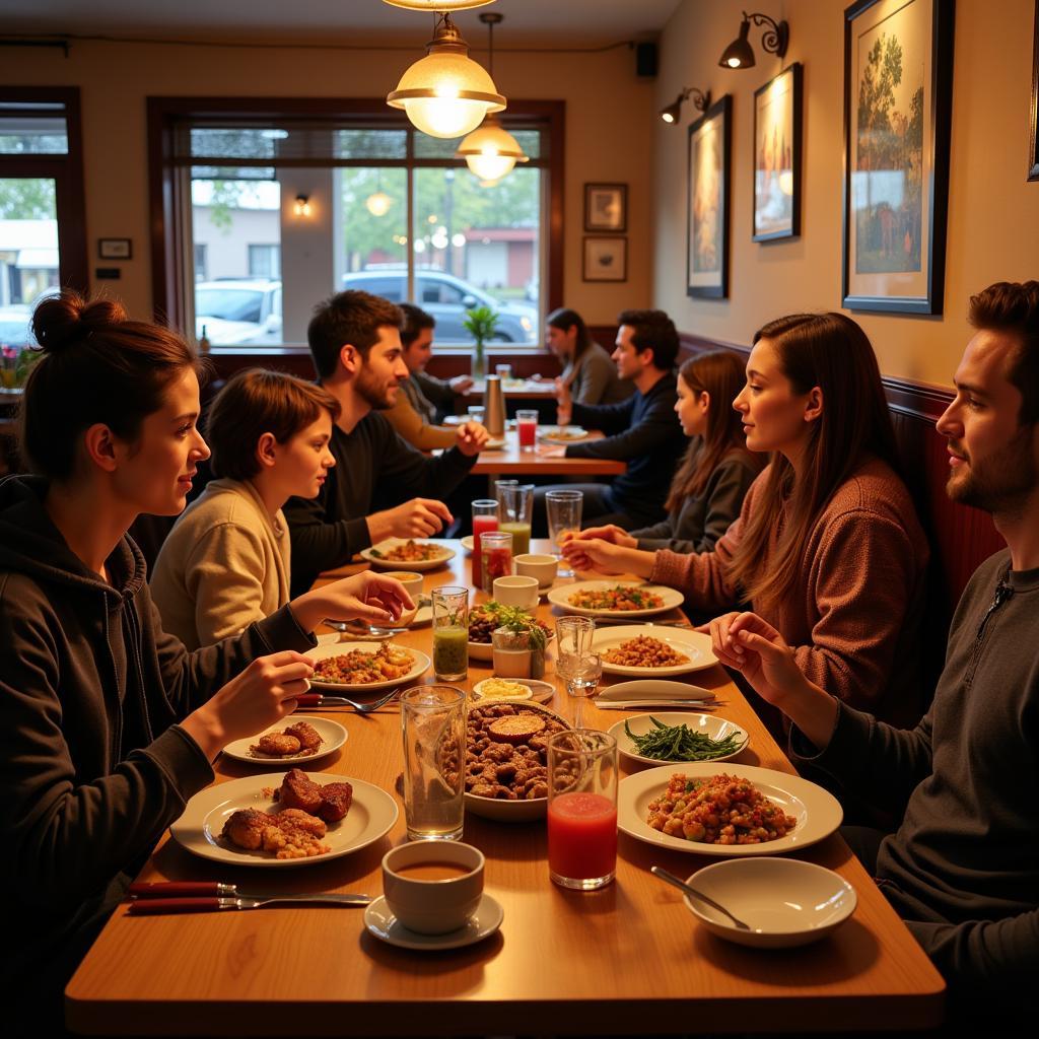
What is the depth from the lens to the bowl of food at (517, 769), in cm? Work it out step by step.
Edge pixels: (516, 701), (516, 822)
Actual span across the line of sight ≈ 16.3 cm
Span in the image = 822 - 701 = 121 px
Focal length ≈ 1140 px
Distance from the camera = focal length * actual span / span in the image = 1140 * 16.3 / 121 = 153.6 cm
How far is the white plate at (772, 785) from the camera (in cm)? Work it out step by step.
Edge pixels: (618, 810), (842, 810)
Actual span across the line of sight ≈ 29.5 cm
Span in the image = 842 - 618 = 224 px
Distance from the camera = focal length * actual span / span in the image = 1140 * 29.5 / 224 = 150.1 cm
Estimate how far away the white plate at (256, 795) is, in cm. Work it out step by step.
Edge pixels: (176, 821), (398, 821)
Actual span across the line of sight ≈ 28.5 cm
Span in the image = 398 - 176 = 222 px
Distance from the camera = focal length * actual span / span in the image = 1140 * 28.5 / 222 = 146.4 cm
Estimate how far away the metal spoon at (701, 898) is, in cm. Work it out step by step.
Edge pixels: (651, 867), (750, 930)
Actual span across the line of sight ≈ 12.9 cm
Span in the image = sqrt((750 - 651)^2 + (930 - 867)^2) = 117 px
Distance from the camera = focal length * actual span / span in the image = 1140 * 12.9 / 117 = 125.7 cm
